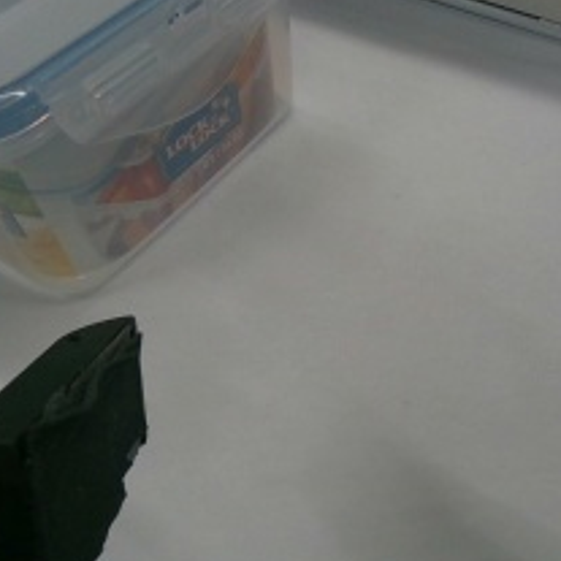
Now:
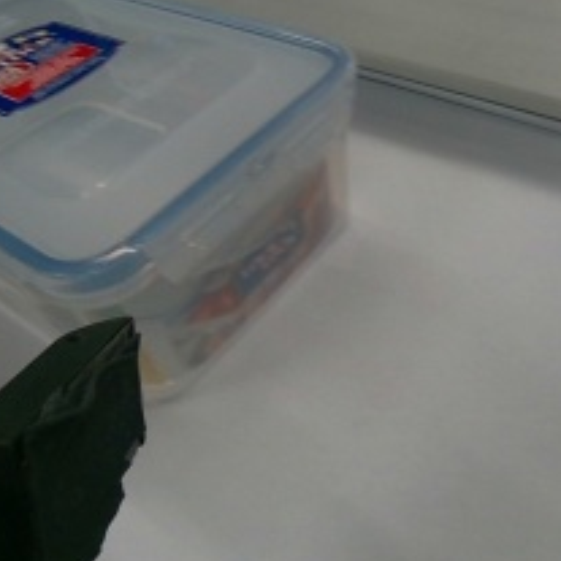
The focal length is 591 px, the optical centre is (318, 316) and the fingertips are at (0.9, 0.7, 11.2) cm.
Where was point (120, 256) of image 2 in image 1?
[8, 98]
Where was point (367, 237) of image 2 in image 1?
[311, 131]
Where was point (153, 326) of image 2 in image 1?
[59, 202]
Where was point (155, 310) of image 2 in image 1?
[61, 182]
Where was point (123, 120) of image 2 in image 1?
out of view
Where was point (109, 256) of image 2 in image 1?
out of view
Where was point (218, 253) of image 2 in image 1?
[133, 114]
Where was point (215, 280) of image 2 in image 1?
[134, 154]
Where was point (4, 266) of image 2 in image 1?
out of view
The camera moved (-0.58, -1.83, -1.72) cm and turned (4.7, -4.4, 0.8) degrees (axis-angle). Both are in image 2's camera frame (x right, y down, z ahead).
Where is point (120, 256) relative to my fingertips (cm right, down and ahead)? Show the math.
In image 1: (8, 98)
Lens distortion: small
With the camera's turn undone = (8, 98) rotated by (-4.7, 4.4, -0.8) degrees = (68, 162)
Disparity in y = 162 - 256 = -94 px
Pixels from centre = 162 - 316 = -154 px
Depth = (focal length * move down - pixels from centre * move ahead) / disparity = (591 * (-1.83) - (-154) * (-1.72)) / (-94) = (-1081.53 - 264.88) / (-94) = -1346.41 / (-94) = 14.3 cm
Right of the camera = (x - centre x) * depth / focal length = (120 - 318) * 14.3 / 591 = -4.8 cm
Down from the camera = (y - centre y) * depth / focal length = (256 - 316) * 14.3 / 591 = -1.5 cm
Offset = (right, down, depth) - fingertips = (-4.8, -1.5, 14.3) - (0.9, 0.7, 11.2) = (-5.7, -2.2, 3.1) cm
Between the fingers? no
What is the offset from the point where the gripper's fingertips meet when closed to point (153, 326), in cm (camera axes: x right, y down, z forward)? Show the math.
In image 1: (59, 202)
Lens distortion: small
With the camera's turn undone = (59, 202) rotated by (-4.7, 4.4, -0.8) degrees = (113, 257)
Disparity in y = 257 - 326 = -69 px
Pixels from centre = 257 - 316 = -59 px
Depth = (focal length * move down - pixels from centre * move ahead) / disparity = (591 * (-1.83) - (-59) * (-1.72)) / (-69) = (-1081.53 - 101.48) / (-69) = -1183.01 / (-69) = 17.1 cm
Right of the camera = (x - centre x) * depth / focal length = (153 - 318) * 17.1 / 591 = -4.8 cm
Down from the camera = (y - centre y) * depth / focal length = (326 - 316) * 17.1 / 591 = 0.3 cm
Offset = (right, down, depth) - fingertips = (-4.8, 0.3, 17.1) - (0.9, 0.7, 11.2) = (-5.7, -0.4, 5.9) cm
Between the fingers? no
